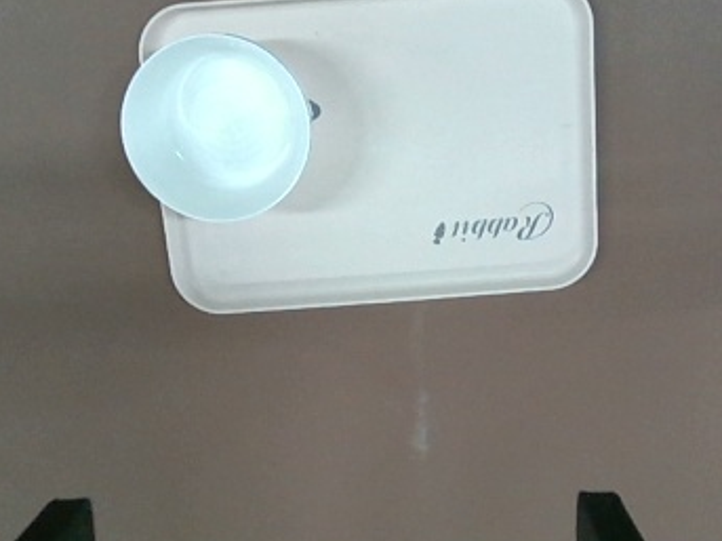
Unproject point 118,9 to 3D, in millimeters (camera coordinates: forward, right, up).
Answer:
(545, -164, 177)

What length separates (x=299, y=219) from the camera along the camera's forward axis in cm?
58.7

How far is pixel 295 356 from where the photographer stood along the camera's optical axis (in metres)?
0.62

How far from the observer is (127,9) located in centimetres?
54.5

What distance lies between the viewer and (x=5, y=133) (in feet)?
1.89

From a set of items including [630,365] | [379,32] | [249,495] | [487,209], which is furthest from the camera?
[249,495]

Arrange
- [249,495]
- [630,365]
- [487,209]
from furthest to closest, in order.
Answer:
[249,495] → [630,365] → [487,209]

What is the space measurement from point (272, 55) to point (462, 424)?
0.31 meters

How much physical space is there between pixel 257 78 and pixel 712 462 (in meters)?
0.45

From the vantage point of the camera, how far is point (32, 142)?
577 millimetres

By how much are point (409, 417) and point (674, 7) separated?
355 mm

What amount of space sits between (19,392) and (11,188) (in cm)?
16.0

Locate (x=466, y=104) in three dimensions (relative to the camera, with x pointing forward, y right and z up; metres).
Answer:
(0.556, 0.073, 0.115)

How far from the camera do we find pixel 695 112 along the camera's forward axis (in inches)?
21.85

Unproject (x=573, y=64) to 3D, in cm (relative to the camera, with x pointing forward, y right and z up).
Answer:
(54.5, 14.6, 14.2)

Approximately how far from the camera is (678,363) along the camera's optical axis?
0.61 m

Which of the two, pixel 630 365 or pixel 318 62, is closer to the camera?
pixel 318 62

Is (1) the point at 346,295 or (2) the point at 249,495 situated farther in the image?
(2) the point at 249,495

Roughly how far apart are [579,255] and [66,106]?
379 mm

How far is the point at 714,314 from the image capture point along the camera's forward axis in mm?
602

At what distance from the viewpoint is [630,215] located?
580 mm

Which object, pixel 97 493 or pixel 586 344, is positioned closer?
pixel 586 344

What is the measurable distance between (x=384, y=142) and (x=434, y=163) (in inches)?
1.52
